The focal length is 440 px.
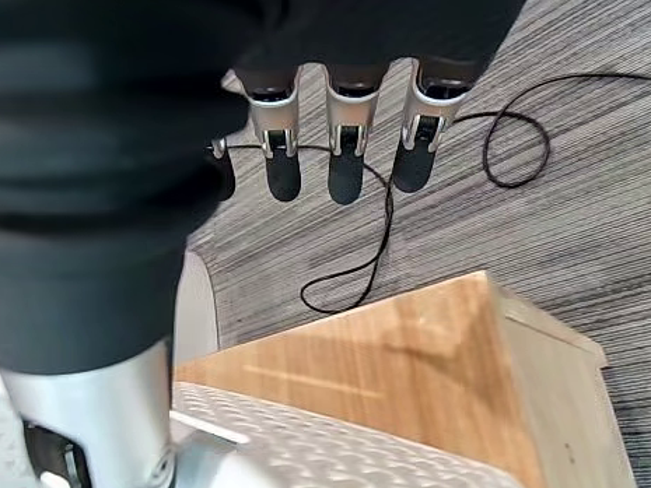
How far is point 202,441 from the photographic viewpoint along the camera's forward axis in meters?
0.120

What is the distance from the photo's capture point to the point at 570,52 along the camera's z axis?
27.58 inches

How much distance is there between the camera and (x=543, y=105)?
69.9 cm

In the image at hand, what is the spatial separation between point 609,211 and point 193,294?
783 millimetres

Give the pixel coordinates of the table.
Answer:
(438, 361)

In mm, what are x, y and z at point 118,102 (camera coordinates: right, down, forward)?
(-25, -16, 53)

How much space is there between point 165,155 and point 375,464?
0.108m

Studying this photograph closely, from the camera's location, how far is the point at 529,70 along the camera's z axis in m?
0.728

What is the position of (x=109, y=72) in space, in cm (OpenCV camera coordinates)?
(-2.4, -1.9, 5.1)

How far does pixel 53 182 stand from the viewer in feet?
0.179

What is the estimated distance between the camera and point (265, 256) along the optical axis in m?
0.908

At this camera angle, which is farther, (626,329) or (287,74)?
(626,329)

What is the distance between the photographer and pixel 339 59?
8.6 centimetres

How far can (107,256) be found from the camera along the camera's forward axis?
6.0 cm

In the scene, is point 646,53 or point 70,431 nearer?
point 70,431

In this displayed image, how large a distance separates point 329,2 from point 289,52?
0.013m

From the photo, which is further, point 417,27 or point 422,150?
point 422,150

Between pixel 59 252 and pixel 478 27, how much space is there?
0.079 metres
